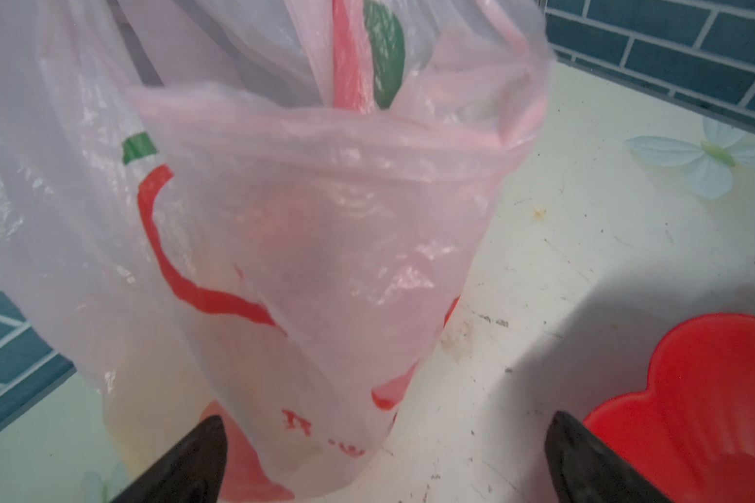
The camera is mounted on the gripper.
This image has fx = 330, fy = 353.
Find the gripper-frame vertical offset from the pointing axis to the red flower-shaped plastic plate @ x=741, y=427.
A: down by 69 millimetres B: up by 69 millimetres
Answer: A
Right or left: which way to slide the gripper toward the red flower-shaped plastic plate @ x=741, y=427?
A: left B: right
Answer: B
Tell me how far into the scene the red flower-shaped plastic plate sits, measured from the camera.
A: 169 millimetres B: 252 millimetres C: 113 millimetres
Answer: A
